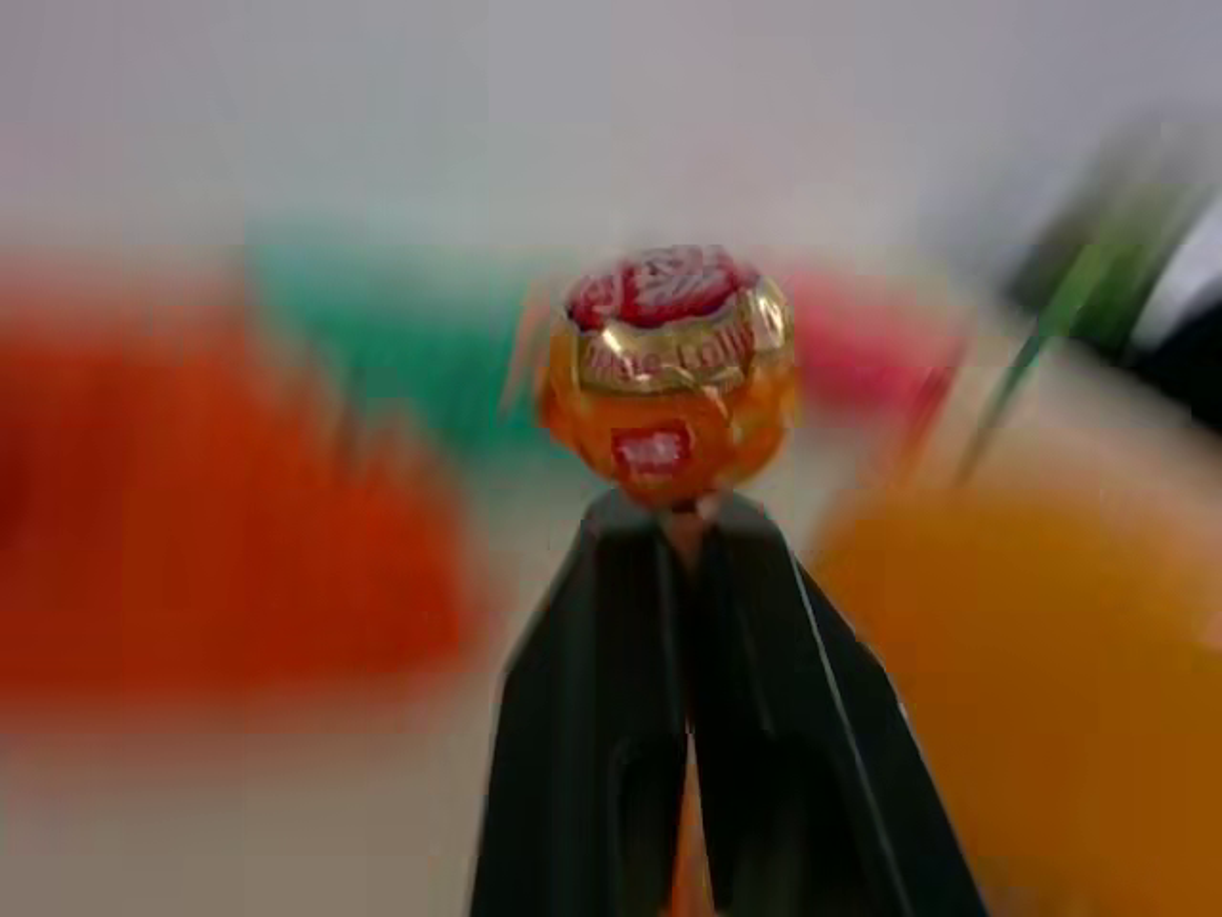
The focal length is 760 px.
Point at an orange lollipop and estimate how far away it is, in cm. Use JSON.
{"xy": [667, 373], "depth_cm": 7.4}
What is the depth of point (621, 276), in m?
0.09
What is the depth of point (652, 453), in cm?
7.5
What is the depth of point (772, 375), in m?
0.08
